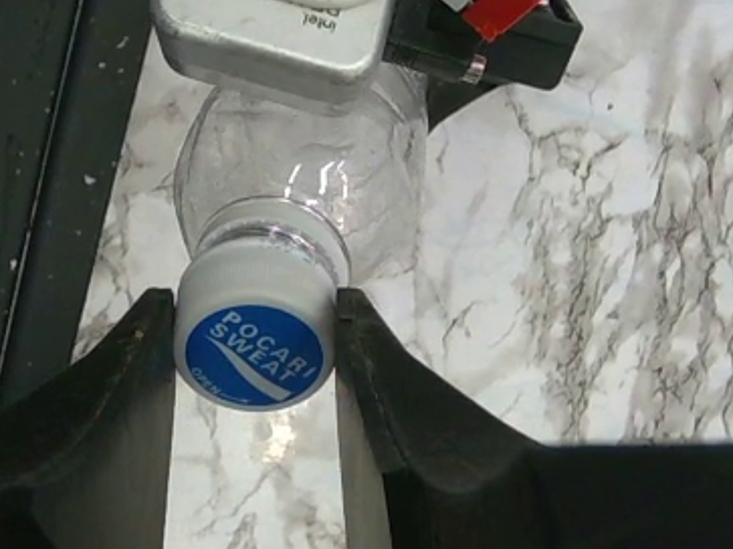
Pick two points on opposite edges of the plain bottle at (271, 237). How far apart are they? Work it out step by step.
True span ≈ 5.3 cm
Opposite edges: (184, 237), (412, 237)
Span in pixels = 412 - 184 = 228 px
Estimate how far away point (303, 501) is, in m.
0.436
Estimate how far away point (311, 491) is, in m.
0.436
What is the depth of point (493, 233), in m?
0.417
